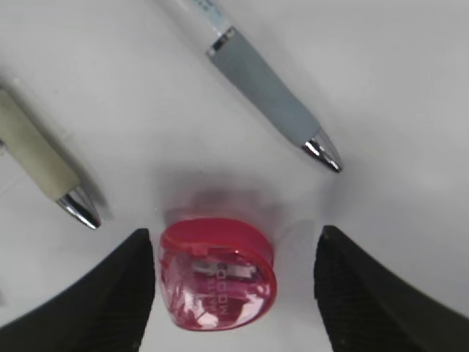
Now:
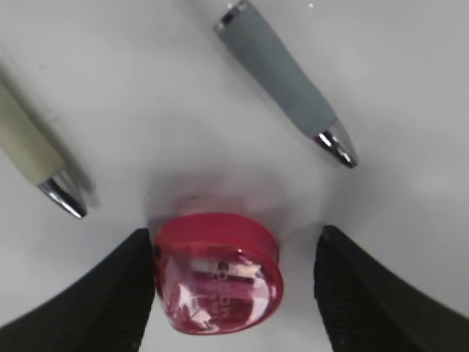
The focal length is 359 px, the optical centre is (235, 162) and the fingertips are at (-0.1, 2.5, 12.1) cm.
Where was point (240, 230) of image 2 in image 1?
[236, 233]
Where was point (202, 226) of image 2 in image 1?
[202, 230]
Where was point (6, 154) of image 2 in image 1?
[27, 173]
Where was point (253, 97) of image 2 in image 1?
[244, 111]
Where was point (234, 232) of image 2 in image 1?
[231, 235]
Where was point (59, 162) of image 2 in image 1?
[75, 179]
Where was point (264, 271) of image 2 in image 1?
[259, 271]
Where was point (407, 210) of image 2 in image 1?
[393, 209]
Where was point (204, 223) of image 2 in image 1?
[203, 227]
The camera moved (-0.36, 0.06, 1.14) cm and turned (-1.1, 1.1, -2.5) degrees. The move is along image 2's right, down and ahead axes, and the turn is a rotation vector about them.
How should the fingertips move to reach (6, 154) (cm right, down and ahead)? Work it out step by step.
Same point in image 1: (27, 173)
Lens distortion: small
Corrected for the turn = (27, 173) rotated by (1.1, -1.1, 2.5) degrees = (18, 157)
Shift in x = 18 - 6 = 12 px
Pixels from centre = 18 - 235 = -217 px
Depth = (focal length * move right - pixels from centre * move ahead) / shift = (359 * (-0.36) - (-217) * 1.14) / 12 = (-129.24 - (-247.38)) / 12 = 118.14 / 12 = 9.8 cm
Right of the camera = (x - centre x) * depth / focal length = (6 - 235) * 9.8 / 359 = -6.3 cm
Down from the camera = (y - centre y) * depth / focal length = (154 - 162) * 9.8 / 359 = -0.2 cm
From the fingertips = (right, down, depth) - fingertips = (-6.3, -0.2, 9.8) - (-0.1, 2.5, 12.1) = (-6.2, -2.7, -2.3) cm
If I closed now, would that point be between the fingertips? no
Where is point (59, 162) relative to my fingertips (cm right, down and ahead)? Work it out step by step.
Same point in image 1: (75, 179)
Lens distortion: small
Corrected for the turn = (75, 179) rotated by (1.1, -1.1, 2.5) degrees = (66, 165)
Shift in x = 66 - 59 = 7 px, too small to triangulate
Estimated depth ≈ 10.9 cm
Right of the camera = (x - centre x) * depth / focal length = (59 - 235) * 10.9 / 359 = -5.3 cm
Down from the camera = (y - centre y) * depth / focal length = (162 - 162) * 10.9 / 359 = 0.0 cm
From the fingertips = (right, down, depth) - fingertips = (-5.3, 0.0, 10.9) - (-0.1, 2.5, 12.1) = (-5.2, -2.5, -1.2) cm
If I closed now, would that point be between the fingertips? no
